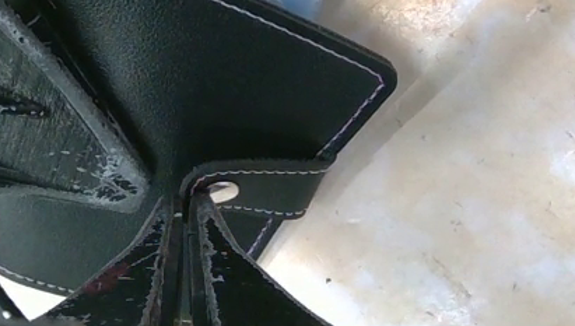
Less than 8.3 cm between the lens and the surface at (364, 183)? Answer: No.
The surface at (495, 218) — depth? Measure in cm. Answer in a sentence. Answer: Seen from the camera, the surface at (495, 218) lies at a depth of 15.2 cm.
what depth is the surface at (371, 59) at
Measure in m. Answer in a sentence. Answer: Seen from the camera, the surface at (371, 59) lies at a depth of 0.135 m.
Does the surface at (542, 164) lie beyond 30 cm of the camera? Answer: No.
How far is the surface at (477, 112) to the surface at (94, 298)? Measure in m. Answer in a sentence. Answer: In the real scene, the surface at (477, 112) and the surface at (94, 298) are separated by 0.100 m, point to point.
